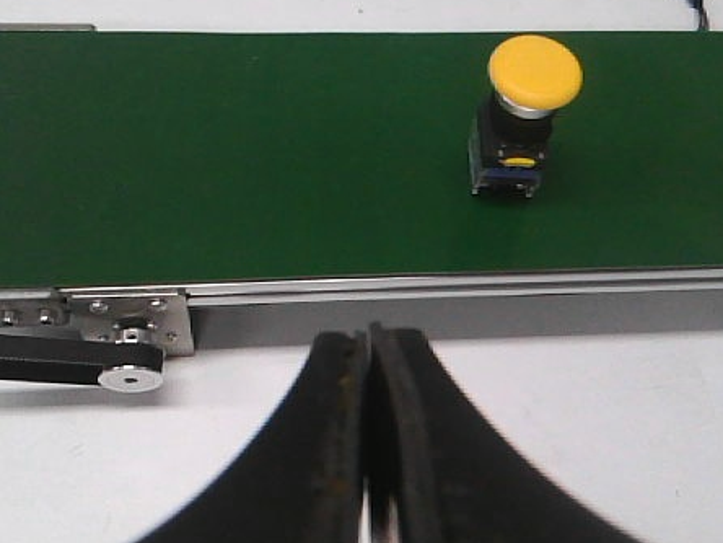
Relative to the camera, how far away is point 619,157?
0.390 meters

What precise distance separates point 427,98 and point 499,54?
0.079 meters

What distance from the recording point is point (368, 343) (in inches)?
4.53

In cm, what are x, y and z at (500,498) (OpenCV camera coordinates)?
(1.3, 2.1, 7.5)

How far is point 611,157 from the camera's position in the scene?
390mm

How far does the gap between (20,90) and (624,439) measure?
1.113 feet

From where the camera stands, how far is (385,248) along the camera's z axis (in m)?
0.357

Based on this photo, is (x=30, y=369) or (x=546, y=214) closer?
(x=30, y=369)

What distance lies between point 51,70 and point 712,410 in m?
0.370

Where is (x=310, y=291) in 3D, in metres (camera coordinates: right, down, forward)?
(-0.023, 0.008, 0.354)

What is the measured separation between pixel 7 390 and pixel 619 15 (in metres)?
0.445

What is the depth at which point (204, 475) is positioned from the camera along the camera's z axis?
375 millimetres

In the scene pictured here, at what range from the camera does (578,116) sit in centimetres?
40.1

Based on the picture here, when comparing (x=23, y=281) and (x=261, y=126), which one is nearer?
(x=23, y=281)

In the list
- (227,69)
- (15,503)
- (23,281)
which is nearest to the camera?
(23,281)

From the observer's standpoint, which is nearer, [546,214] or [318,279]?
[318,279]

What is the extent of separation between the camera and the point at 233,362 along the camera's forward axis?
402 mm

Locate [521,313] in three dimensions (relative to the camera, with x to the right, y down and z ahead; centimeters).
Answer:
(8.5, 2.2, 42.7)

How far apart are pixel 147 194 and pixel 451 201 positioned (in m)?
0.140

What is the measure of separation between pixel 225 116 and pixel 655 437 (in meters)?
0.262

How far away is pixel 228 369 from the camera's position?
0.400m

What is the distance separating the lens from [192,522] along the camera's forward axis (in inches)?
2.81

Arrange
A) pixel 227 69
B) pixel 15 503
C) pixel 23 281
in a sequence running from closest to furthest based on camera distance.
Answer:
pixel 23 281, pixel 15 503, pixel 227 69
